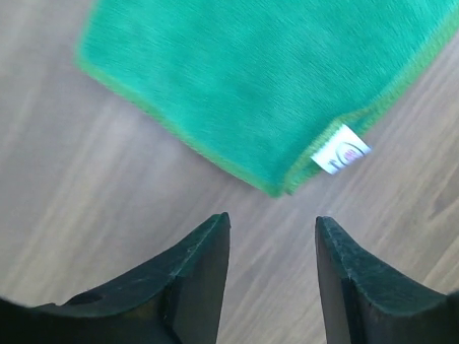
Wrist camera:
the small white label approach depth from the gripper tips (cm):
6.0
forward gripper travel left to the green towel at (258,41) (cm):
10.1
required lateral move for the small white label:
right
